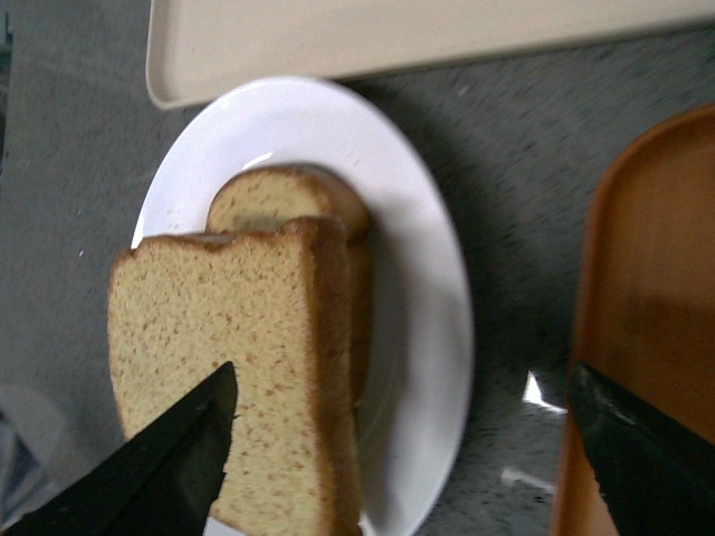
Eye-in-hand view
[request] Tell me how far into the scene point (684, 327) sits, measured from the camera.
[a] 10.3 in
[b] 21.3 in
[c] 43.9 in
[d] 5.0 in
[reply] [d]
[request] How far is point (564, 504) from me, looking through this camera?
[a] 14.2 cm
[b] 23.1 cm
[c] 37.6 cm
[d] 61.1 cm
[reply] [a]
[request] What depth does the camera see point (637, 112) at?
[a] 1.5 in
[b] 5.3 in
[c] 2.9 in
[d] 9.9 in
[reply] [b]
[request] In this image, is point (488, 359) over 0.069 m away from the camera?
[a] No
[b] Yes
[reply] [b]
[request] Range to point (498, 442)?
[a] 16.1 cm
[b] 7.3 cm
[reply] [a]
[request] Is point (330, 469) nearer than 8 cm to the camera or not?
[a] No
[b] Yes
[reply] [a]
